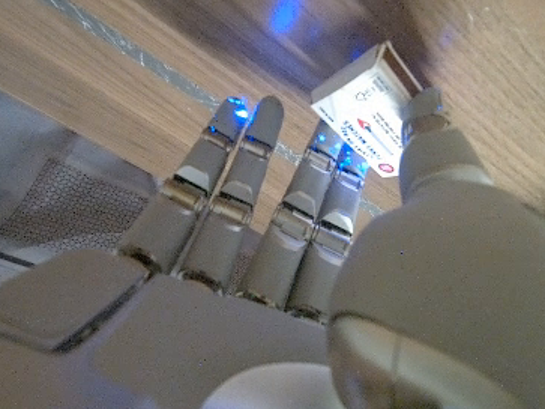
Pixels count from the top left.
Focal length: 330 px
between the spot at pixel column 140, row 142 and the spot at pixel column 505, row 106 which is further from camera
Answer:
The spot at pixel column 140, row 142.
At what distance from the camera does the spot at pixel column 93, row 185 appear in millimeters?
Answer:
430 mm.
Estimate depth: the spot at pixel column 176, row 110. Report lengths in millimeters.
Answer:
268 mm.
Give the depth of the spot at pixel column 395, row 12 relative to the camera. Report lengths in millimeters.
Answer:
125 mm.
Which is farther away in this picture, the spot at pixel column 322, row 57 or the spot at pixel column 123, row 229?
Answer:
The spot at pixel column 123, row 229.
